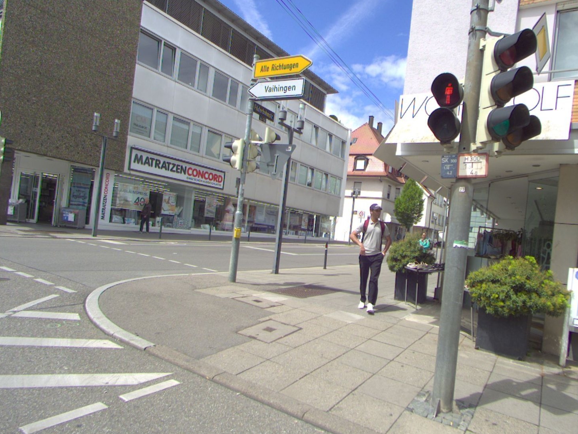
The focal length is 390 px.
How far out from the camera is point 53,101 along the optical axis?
16.9 meters

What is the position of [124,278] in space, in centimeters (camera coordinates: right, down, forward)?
(-321, 117, 800)

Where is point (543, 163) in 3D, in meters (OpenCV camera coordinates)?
(3.59, -0.72, 5.29)

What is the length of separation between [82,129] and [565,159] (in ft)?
59.6

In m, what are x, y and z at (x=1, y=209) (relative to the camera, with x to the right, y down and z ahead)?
(-11.09, -0.24, 16.36)

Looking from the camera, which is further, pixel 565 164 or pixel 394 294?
pixel 394 294

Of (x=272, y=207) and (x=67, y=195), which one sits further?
(x=272, y=207)

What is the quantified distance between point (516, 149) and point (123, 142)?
745 inches

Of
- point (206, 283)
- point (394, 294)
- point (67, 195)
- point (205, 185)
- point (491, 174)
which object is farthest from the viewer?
point (205, 185)

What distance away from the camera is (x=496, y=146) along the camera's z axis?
3.39 meters

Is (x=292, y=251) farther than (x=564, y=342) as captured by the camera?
Yes

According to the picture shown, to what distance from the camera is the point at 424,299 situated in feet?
25.1

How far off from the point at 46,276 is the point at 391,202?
43.0m

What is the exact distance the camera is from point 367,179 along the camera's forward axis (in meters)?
45.9

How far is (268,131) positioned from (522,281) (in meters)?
5.47

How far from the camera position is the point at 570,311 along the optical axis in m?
4.57

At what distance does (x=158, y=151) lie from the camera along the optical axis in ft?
69.2

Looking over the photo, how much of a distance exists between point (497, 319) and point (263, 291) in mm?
4193

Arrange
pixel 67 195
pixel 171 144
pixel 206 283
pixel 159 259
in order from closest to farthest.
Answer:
1. pixel 206 283
2. pixel 159 259
3. pixel 67 195
4. pixel 171 144

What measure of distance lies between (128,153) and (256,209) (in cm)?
1146

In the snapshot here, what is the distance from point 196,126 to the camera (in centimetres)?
2303

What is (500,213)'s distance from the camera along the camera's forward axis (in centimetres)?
1216

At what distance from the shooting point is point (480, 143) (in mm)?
3186
